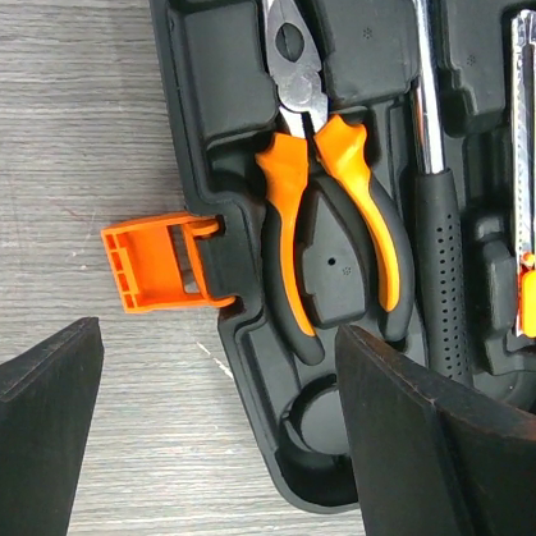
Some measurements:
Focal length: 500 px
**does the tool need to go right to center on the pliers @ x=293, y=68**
Yes

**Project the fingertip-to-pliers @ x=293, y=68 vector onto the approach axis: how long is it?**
Roughly 79 millimetres

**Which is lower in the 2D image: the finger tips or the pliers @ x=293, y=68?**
The finger tips

